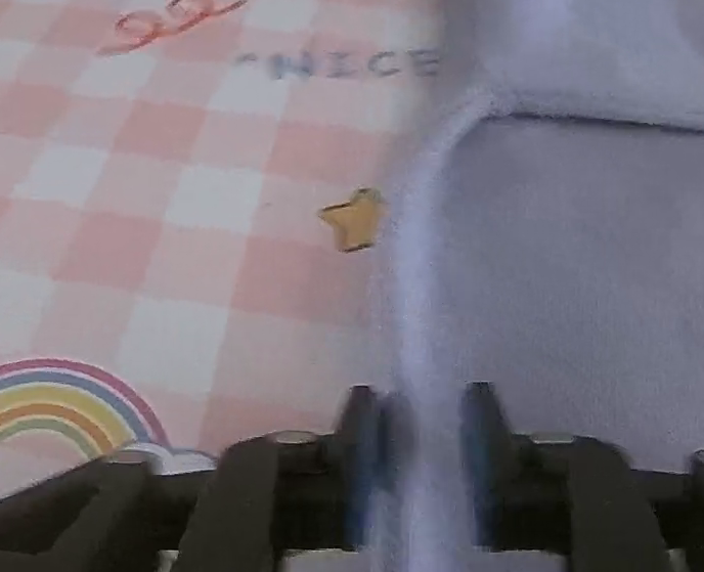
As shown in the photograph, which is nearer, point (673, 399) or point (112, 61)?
point (673, 399)

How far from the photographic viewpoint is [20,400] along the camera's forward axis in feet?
0.60

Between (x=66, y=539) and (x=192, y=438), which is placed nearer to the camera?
(x=66, y=539)

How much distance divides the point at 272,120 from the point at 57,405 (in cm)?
12.2

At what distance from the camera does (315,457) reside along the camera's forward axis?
10.1 cm

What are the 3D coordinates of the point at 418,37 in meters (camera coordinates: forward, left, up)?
(0.293, -0.026, 0.099)

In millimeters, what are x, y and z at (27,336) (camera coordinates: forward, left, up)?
(194, 88, -15)

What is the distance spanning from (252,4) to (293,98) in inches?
2.54

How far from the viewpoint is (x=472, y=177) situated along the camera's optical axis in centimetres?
23.0

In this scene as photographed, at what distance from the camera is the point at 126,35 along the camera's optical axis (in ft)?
0.91

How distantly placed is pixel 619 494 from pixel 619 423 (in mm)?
100

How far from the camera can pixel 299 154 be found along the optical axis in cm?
24.5

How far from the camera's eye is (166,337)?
0.653ft

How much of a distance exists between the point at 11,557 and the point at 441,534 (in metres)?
0.10

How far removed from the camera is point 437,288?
0.650 feet

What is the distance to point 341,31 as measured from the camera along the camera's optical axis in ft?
0.95
